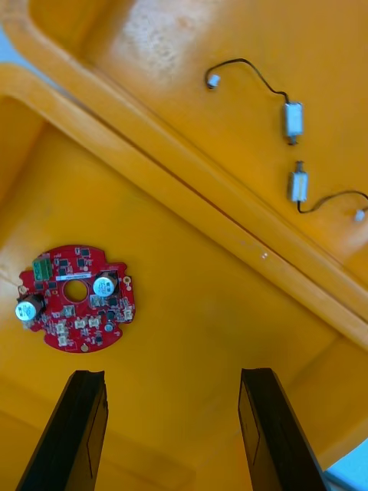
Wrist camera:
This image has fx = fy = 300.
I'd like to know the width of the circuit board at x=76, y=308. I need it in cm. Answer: I'd say 9.3 centimetres.
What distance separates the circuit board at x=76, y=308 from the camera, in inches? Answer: Maybe 9.5 inches.
